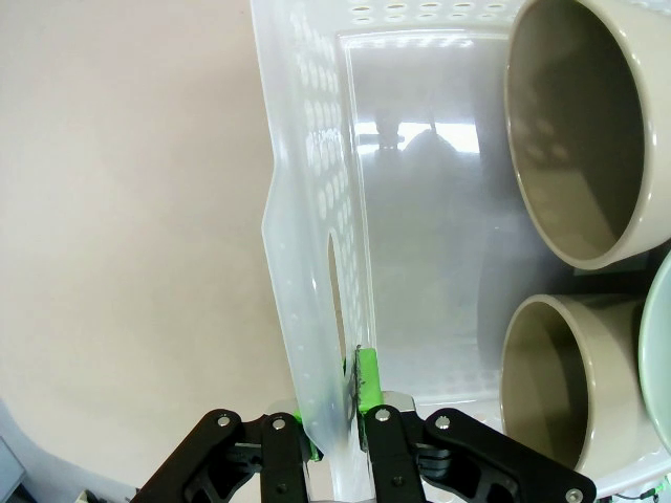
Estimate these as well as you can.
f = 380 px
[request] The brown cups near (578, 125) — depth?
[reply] ~12.8 centimetres
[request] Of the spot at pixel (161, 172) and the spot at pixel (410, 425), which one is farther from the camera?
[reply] The spot at pixel (161, 172)
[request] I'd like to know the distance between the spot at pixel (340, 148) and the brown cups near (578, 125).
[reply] ~10.1 centimetres
